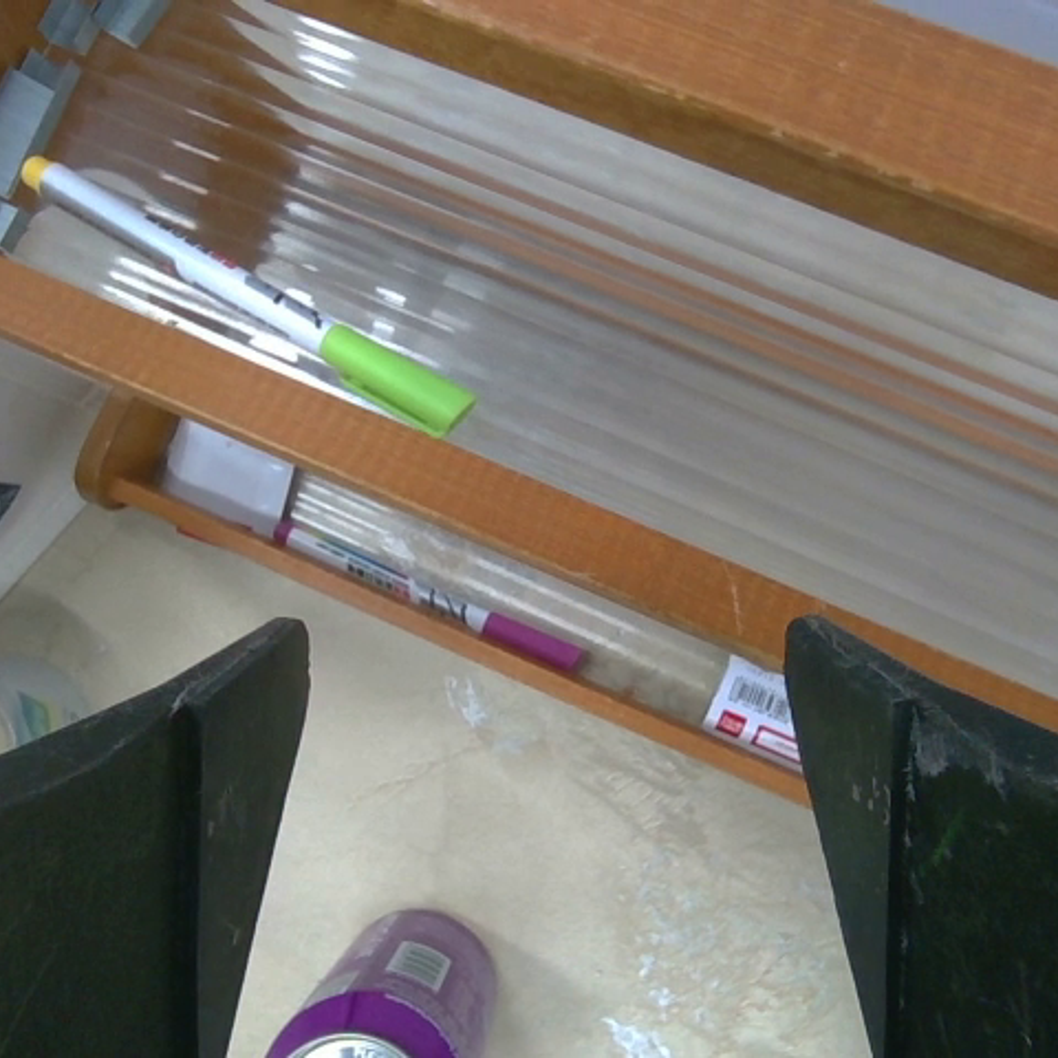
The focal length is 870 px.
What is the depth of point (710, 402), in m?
0.382
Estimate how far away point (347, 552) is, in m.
0.374
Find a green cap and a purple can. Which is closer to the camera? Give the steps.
Green cap: pixel (422, 397), depth ≈ 21.9 cm
Purple can: pixel (413, 990), depth ≈ 27.7 cm
Comparison: 21.9 < 27.7
Answer: green cap
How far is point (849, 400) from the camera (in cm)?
37.9
